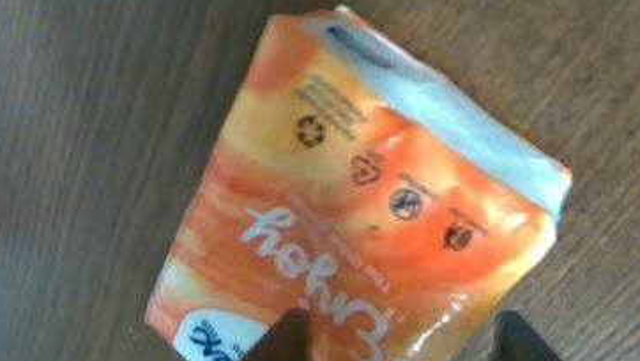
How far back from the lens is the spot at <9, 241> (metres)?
Estimated at 0.203 m.
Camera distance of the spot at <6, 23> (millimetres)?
Around 164 mm.
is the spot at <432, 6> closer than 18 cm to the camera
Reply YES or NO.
YES
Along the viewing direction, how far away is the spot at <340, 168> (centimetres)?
Estimated at 9.1 cm.
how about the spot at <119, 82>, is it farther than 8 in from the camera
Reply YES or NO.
NO
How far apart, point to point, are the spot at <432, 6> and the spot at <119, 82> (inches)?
That's roughly 3.4 in.
